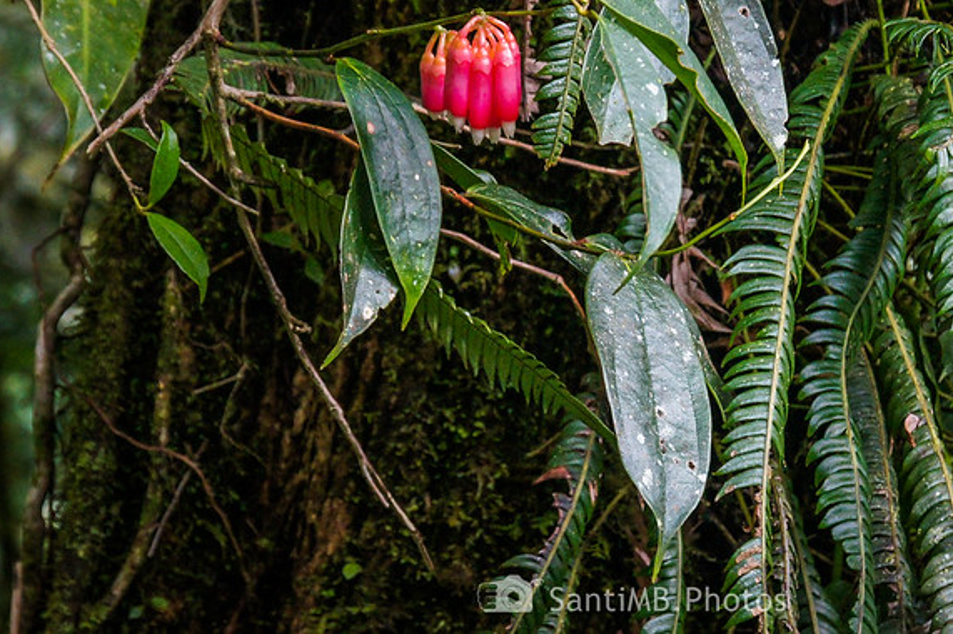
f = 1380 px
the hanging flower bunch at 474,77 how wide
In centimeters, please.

4.1 centimeters.

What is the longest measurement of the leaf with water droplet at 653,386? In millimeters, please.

87 millimeters.

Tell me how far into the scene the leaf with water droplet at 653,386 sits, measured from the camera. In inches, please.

17.3 inches.

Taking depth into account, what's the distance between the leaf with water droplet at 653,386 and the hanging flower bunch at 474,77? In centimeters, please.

12.2 centimeters.

